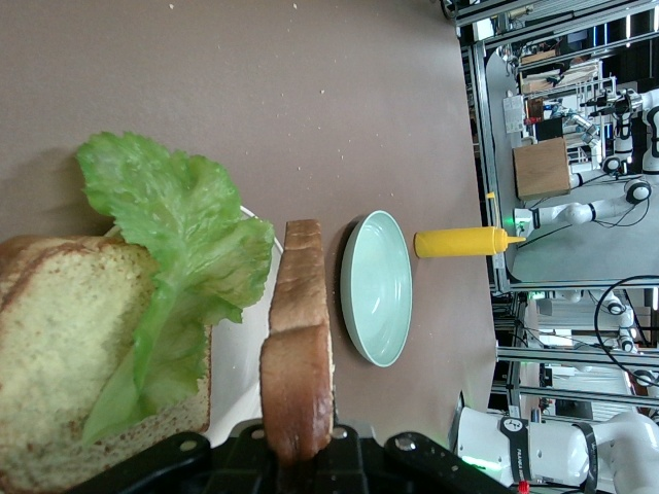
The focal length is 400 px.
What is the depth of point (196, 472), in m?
0.106
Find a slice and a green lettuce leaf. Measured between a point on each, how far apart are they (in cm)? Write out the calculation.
Slice: pixel (296, 352), depth ≈ 9.8 cm
Green lettuce leaf: pixel (172, 203), depth ≈ 21.5 cm
Offset across the image ≈ 9.3 cm
Depth offset = 21.5 - 9.8 = 11.7 cm
Total distance = sqrt(offset across the image^2 + depth offset^2) = sqrt(9.3^2 + 11.7^2) = 14.9 cm
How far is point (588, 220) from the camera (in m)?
2.366
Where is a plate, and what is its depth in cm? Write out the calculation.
Location: (376, 273)
Edge pixels: (375, 211), (375, 363)
Size in pixels = 363 - 211 = 152 px
Real size ≈ 19.1 cm
Depth = focal length * real size / size in pixels = 400 * 19.1 / 152 = 50.3 cm
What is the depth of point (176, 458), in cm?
10.4
